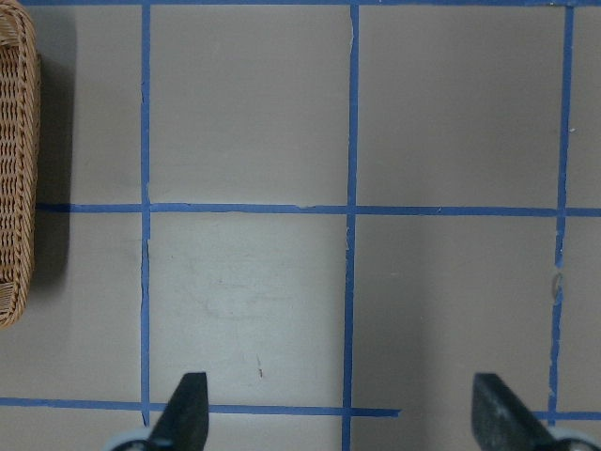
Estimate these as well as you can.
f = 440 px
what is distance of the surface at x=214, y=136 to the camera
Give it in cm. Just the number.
50.4
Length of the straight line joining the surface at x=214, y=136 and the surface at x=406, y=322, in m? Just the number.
0.310
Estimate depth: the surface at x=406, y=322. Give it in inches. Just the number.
20.0
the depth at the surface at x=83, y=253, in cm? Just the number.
51.3
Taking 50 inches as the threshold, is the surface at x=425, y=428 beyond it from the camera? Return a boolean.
false
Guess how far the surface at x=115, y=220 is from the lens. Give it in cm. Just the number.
51.0
